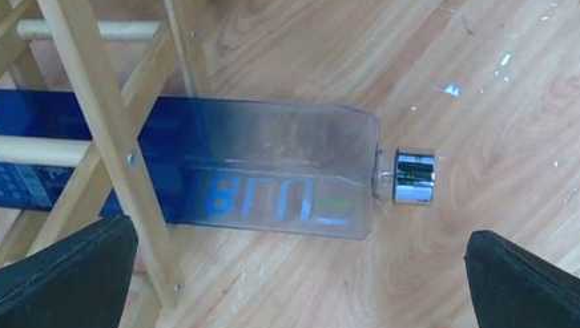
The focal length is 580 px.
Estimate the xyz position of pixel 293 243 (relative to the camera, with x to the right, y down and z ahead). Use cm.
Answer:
(0.2, 5.8, 41.7)

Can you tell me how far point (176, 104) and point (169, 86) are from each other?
0.034m

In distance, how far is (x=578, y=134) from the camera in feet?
1.254

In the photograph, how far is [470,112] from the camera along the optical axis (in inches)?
15.57

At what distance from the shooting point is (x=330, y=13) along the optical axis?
16.33 inches

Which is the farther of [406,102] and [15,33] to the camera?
[406,102]

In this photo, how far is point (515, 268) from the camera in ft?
0.371

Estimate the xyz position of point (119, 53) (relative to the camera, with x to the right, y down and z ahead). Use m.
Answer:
(-0.130, -0.084, 0.440)

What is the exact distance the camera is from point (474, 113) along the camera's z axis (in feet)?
1.296

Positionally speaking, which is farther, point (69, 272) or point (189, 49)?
point (189, 49)

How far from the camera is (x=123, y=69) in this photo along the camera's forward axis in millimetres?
437

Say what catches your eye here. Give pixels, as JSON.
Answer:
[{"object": "square bottle", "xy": [260, 177]}]

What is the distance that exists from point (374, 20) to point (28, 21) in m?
0.229

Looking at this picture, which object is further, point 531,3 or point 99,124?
point 531,3

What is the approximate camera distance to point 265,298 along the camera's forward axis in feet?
1.379

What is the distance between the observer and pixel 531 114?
388mm

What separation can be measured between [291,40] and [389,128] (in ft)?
0.313

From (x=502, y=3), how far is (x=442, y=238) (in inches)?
6.62
